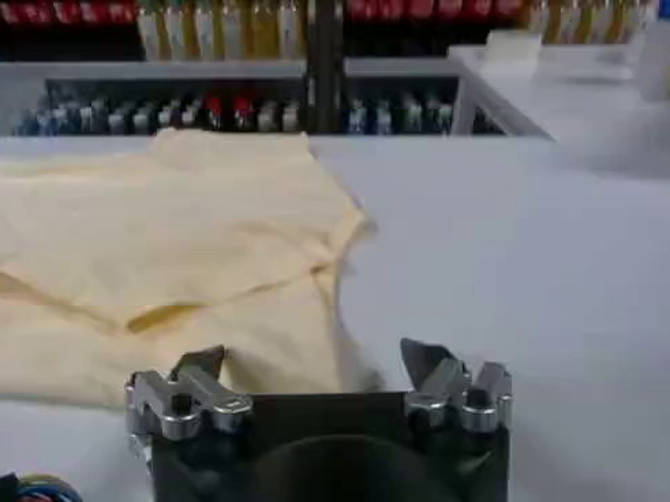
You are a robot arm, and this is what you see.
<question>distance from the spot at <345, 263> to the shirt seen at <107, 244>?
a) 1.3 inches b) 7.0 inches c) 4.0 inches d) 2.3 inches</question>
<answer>b)</answer>
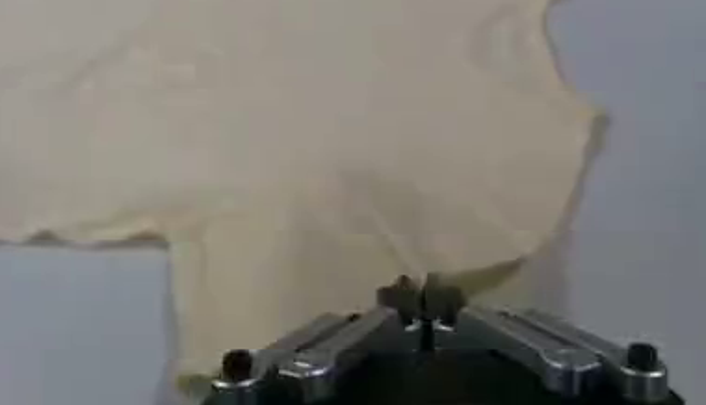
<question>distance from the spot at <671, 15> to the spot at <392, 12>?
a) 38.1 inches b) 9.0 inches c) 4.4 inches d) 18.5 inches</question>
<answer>b)</answer>
